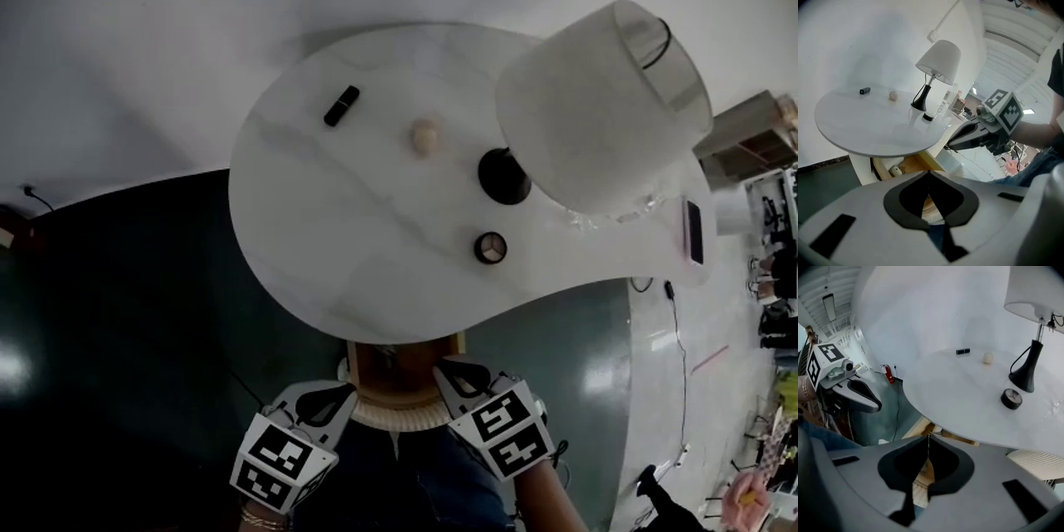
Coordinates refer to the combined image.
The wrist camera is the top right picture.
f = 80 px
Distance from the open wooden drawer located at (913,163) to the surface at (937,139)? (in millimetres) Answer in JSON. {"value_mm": 240}
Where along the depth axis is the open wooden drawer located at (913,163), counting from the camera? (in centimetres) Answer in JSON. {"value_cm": 40.0}
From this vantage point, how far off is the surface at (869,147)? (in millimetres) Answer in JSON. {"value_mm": 118}
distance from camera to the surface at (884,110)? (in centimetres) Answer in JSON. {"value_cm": 24.0}
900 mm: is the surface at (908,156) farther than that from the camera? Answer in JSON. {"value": false}
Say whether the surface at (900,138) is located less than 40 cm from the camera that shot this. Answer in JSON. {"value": true}
